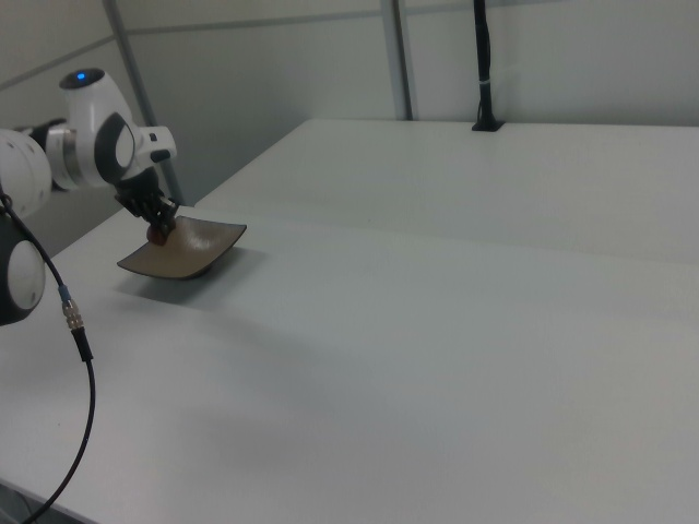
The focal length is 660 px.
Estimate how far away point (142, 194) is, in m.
1.160
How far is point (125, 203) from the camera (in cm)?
123.7
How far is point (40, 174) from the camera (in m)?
0.767
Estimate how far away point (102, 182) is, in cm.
99.8
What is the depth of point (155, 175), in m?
1.173
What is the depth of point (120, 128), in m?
1.004
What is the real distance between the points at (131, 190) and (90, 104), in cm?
19.5
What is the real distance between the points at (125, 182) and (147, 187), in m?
0.041
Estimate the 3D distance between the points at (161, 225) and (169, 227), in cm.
2.0
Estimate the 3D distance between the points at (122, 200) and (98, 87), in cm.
28.3
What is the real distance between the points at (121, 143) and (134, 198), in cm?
17.6
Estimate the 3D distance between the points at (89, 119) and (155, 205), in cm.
24.8
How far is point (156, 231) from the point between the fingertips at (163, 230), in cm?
1.3
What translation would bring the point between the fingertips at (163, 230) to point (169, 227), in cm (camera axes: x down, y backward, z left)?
-0.5, 1.9, -1.8
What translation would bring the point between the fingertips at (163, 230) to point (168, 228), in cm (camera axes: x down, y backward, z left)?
-0.3, 2.1, -1.6
